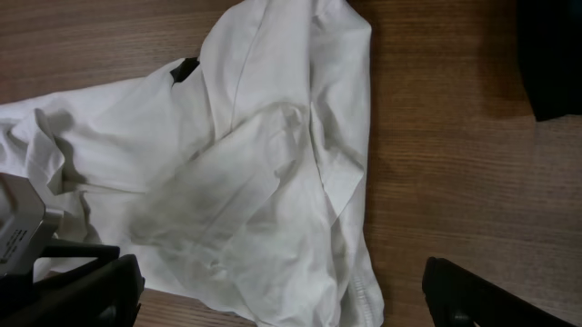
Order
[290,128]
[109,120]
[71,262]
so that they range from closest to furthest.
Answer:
1. [290,128]
2. [71,262]
3. [109,120]

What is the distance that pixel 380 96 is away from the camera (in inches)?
8.95

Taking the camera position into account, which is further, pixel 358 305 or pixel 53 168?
pixel 53 168

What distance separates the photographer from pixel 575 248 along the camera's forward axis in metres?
0.211

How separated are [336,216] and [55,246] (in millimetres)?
203

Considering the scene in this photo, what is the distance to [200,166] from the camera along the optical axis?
25.0cm

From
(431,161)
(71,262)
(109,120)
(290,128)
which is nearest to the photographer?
(290,128)

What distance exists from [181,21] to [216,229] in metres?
0.183

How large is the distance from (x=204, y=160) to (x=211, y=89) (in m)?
0.061

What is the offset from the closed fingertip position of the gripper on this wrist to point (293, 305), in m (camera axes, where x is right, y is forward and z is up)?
(0.004, 0.132, -0.076)

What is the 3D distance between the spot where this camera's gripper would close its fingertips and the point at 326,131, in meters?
0.137

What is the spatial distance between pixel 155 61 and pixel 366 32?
183 mm

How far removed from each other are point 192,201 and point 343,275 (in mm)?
141

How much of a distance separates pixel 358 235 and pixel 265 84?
13.4 cm

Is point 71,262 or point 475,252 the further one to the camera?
point 71,262

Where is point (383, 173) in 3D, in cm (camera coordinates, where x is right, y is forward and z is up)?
(7.5, 23.4, -0.9)

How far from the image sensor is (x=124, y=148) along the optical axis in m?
0.283

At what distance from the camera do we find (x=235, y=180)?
0.767 feet

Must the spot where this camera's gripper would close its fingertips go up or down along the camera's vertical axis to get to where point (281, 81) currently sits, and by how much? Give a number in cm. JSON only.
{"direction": "up", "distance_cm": 9.0}

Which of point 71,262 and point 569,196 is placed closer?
point 569,196

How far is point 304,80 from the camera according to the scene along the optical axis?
19.8 cm

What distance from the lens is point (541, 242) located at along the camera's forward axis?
215 mm

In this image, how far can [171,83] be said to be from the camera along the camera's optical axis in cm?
26.1

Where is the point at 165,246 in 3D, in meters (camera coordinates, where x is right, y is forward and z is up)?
(-0.115, 0.276, -0.079)

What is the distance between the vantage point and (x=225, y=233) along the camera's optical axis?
0.814ft

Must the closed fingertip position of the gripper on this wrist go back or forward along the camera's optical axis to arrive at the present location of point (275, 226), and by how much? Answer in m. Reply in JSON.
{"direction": "forward", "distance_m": 0.136}

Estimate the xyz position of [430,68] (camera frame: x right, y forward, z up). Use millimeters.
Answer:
(105, 217, 70)
